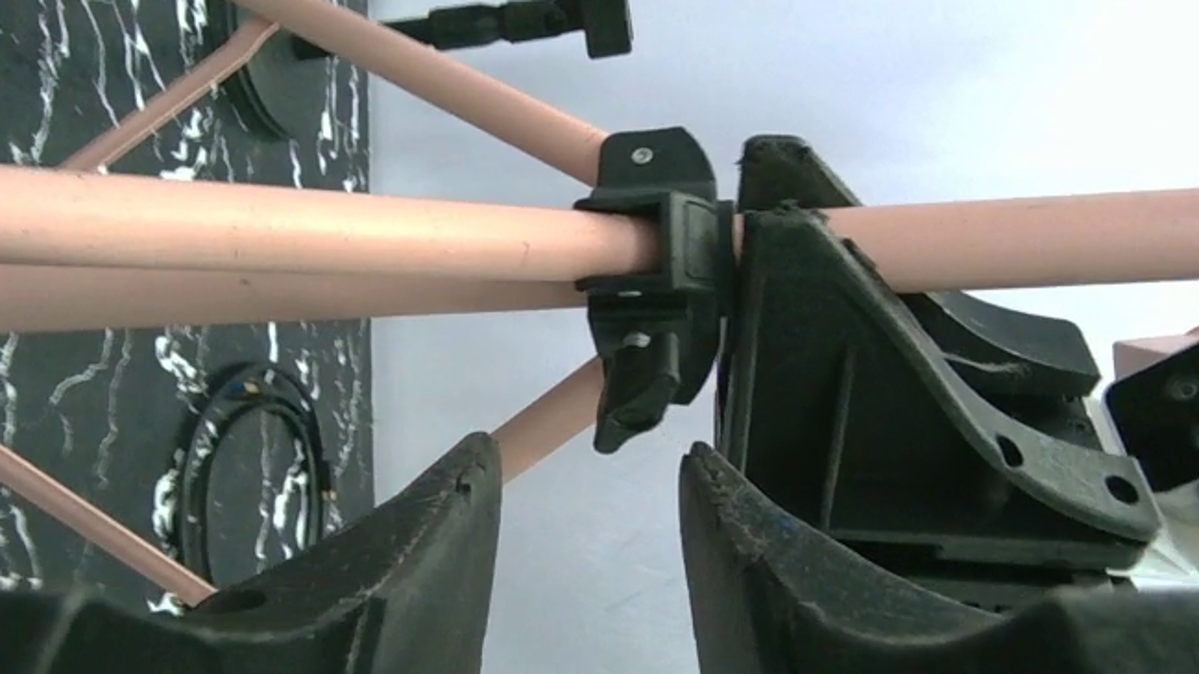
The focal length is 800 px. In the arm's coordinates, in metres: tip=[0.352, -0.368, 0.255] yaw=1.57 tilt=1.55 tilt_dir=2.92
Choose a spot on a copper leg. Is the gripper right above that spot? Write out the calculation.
Copper leg: at (551, 135)
Where the gripper would land: left of the picture
Error right in the picture ≈ 0.012 m
Error up in the picture ≈ 0.090 m
Picture right, in the arm's axes = (cos(yaw), sin(yaw)) = (cos(1.57), sin(1.57)) = (0.001, 1.000)
Picture up, in the arm's axes = (-sin(yaw), cos(yaw)) = (-1.000, 0.001)
Move = error right × picture right + error up × picture up = 0.012 × (0.001, 1.000) + 0.090 × (-1.000, 0.001) = (-0.090, 0.012) m
Target = tip + move = (0.352, -0.368) + (-0.090, 0.012) = (0.262, -0.356) m
Length of the move = √((-0.090)² + 0.012²) = 0.091 m
Lined up (within 0.02 m)? 0.091 ≥ 0.02, so no
